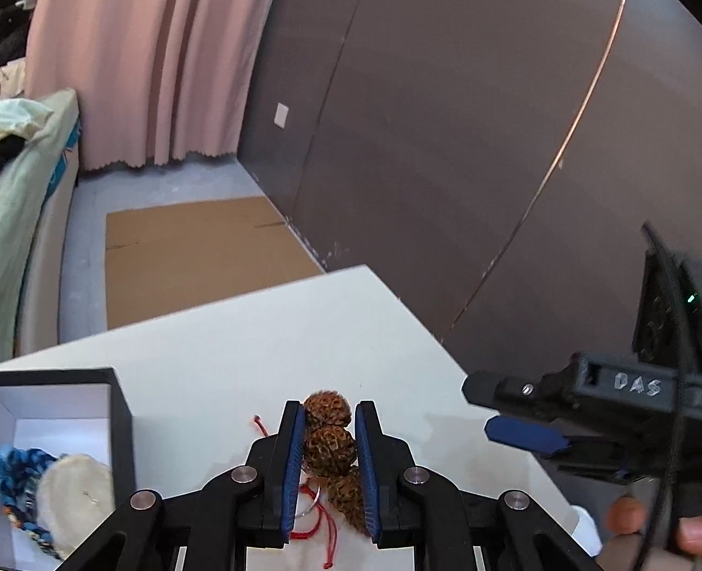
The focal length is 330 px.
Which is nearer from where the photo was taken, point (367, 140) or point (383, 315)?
point (383, 315)

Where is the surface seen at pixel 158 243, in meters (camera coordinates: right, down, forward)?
(-0.612, -0.150, 0.938)

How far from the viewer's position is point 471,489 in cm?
20.8

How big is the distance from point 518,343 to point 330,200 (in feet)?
2.209

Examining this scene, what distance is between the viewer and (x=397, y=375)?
27.3 cm

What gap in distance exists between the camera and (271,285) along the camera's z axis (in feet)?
3.119

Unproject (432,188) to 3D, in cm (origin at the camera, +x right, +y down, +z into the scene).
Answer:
(18.0, -21.4, 69.7)

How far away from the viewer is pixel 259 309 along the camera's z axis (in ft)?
0.922

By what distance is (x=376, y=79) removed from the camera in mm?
758

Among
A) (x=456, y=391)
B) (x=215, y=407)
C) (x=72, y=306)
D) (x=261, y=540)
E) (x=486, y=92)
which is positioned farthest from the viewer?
(x=72, y=306)

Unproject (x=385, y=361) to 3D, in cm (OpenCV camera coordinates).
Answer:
(3.0, 6.5, 28.0)

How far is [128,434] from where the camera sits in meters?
0.150

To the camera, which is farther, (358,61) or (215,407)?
(358,61)

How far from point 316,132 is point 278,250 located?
1.356 ft

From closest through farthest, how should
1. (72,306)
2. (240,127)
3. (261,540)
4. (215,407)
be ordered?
1. (261,540)
2. (215,407)
3. (72,306)
4. (240,127)

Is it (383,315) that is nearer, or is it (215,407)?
(215,407)

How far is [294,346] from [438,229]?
52.5cm

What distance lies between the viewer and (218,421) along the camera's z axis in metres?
0.195

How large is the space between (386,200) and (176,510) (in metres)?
0.810

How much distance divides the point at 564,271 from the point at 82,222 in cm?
139.9

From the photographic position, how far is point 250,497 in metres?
0.065

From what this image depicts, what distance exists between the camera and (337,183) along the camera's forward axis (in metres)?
0.957

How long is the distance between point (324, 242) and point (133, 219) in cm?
69.6
